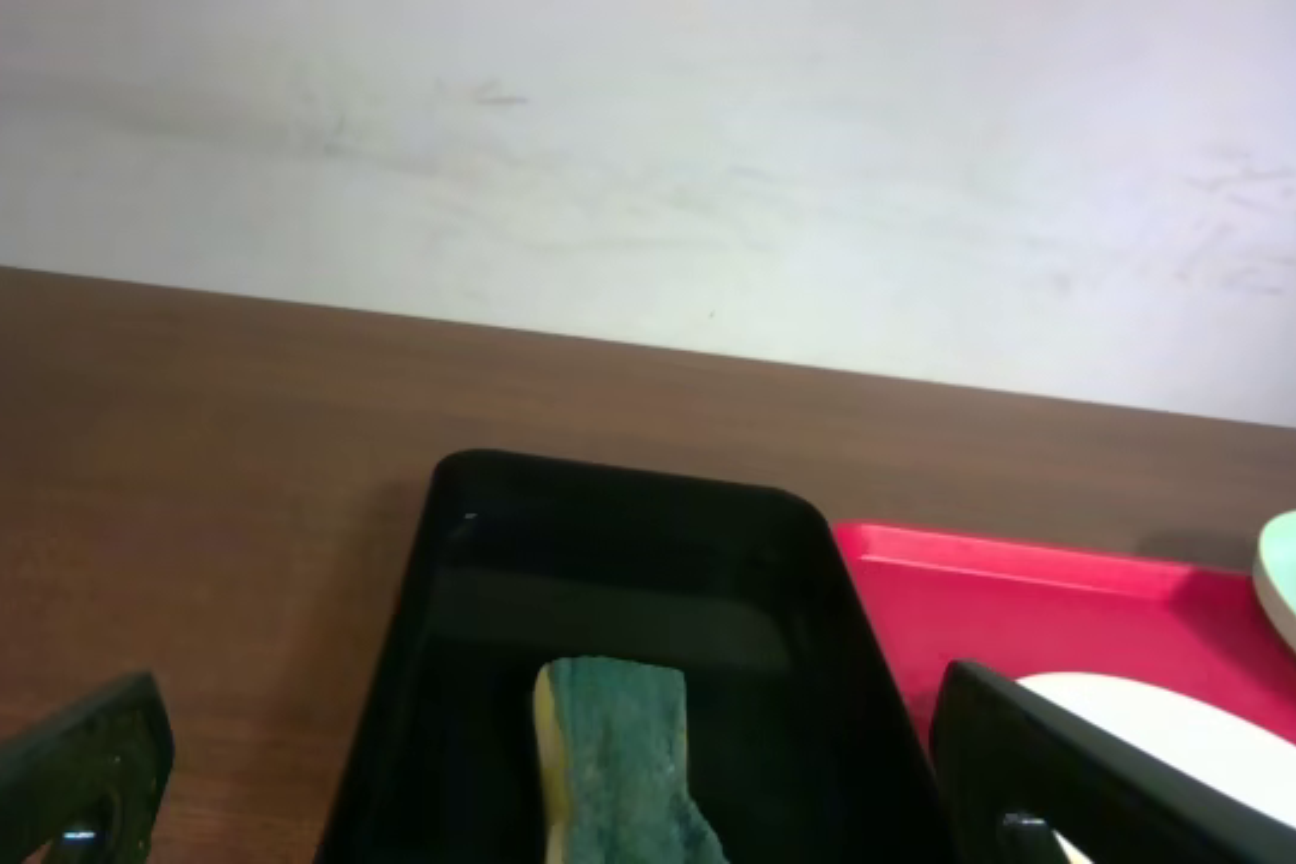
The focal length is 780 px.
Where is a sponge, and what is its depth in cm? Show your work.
Location: (610, 704)
Edge pixels: (540, 769), (684, 757)
Size in pixels = sqrt((684 - 540)^2 + (769 - 757)^2) = 144 px
True size: about 4.8 cm
Distance from the camera = focal length * true size / size in pixels = 780 * 4.8 / 144 = 26.0 cm
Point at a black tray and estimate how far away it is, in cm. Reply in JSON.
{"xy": [579, 560], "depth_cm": 38.1}
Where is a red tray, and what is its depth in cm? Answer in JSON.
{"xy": [1021, 608], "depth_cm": 39.8}
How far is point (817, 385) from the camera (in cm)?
61.4
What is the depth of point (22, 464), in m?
0.394
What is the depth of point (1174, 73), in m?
0.528
